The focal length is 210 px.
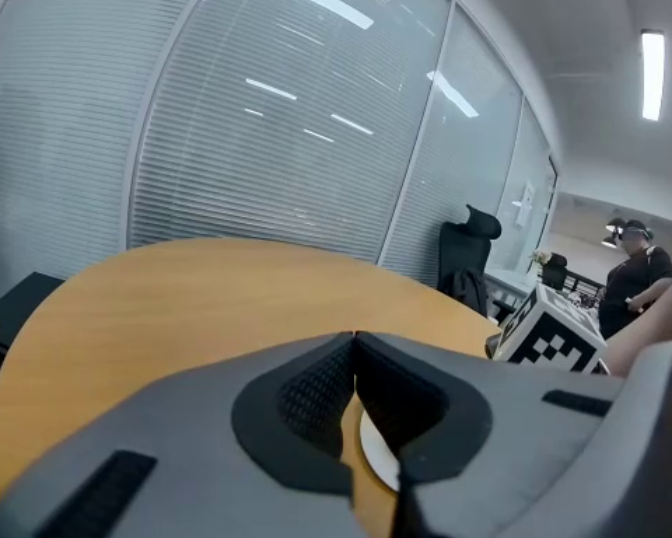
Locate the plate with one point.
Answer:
[378,454]

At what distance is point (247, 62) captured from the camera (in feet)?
1.572

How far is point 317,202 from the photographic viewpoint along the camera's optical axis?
80.4cm

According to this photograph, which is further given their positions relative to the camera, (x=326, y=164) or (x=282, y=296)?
(x=326, y=164)

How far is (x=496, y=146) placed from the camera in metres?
1.071

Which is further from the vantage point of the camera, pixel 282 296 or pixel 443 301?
pixel 443 301

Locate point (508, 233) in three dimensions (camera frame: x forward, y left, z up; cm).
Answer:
(158.0, -160.0, 27.7)

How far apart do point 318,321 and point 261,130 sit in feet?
2.113

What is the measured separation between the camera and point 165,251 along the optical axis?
476 mm

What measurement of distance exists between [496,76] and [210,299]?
193.5 cm

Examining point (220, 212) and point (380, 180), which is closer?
point (220, 212)

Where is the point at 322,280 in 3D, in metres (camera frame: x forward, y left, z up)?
(0.592, 0.037, -0.034)

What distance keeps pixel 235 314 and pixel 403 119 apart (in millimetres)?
977

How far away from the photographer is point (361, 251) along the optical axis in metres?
0.983

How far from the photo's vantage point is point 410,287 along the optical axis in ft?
2.342

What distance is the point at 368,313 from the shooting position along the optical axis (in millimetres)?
487

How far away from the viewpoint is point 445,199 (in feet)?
3.459

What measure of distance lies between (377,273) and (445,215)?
672mm
